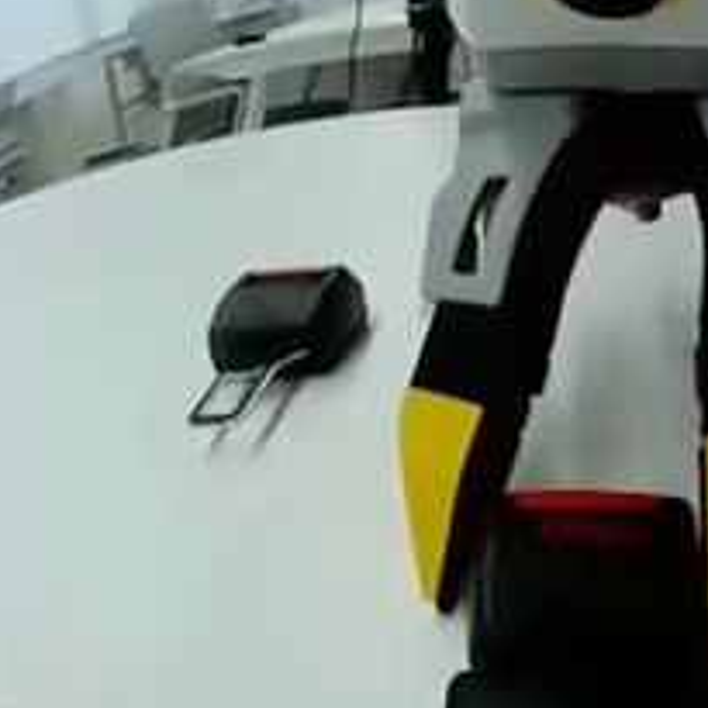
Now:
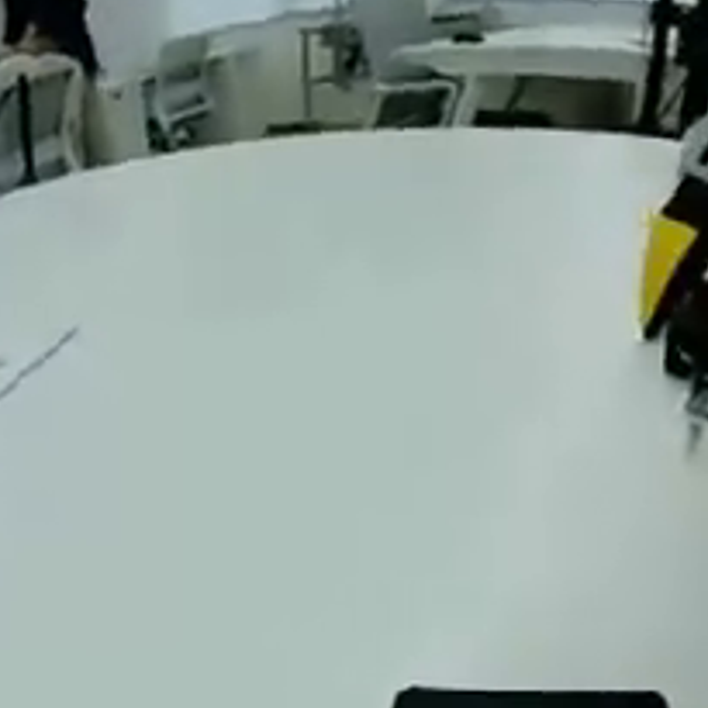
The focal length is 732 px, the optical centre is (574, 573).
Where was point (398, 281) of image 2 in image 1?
[49, 339]
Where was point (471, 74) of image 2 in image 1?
[256, 75]
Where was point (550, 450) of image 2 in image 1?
[100, 487]
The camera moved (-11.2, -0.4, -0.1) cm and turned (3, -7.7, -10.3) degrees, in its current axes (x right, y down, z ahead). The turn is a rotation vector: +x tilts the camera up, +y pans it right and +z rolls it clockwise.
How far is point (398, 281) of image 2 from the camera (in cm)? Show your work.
In image 1: (49, 339)
Lens distortion: too large to triangulate
Depth by eye ≈ 31.3 cm
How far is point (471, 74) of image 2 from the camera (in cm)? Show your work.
In image 1: (256, 75)
Lens distortion: too large to triangulate
Depth by eye ≈ 152.3 cm
